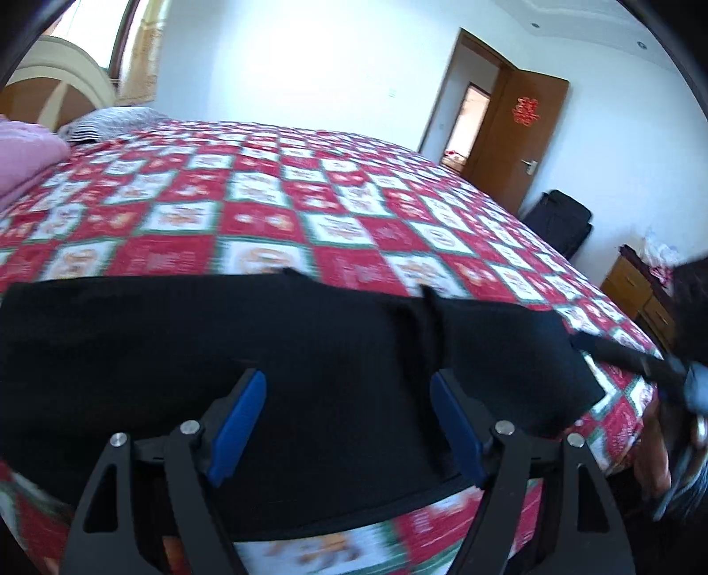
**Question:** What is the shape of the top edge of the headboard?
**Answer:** Curved, like an arch

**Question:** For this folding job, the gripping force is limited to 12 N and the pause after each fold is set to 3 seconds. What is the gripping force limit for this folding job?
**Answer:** The gripping force is limited to 12 N.

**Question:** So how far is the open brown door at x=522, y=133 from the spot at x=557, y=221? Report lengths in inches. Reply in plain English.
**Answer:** Straight-line distance, the open brown door at x=522, y=133 to the spot at x=557, y=221: 39.5 inches.

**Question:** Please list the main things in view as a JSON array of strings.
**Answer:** ["black garment", "bed", "patterned bedspread", "striped pillow", "pink bedding", "headboard", "curtain", "door", "red door decoration", "wooden cabinet", "black gripper jaws"]

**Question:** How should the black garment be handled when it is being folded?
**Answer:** Grip the fabric gently by its edge and lift it slowly so that the layers beneath are not dragged along.

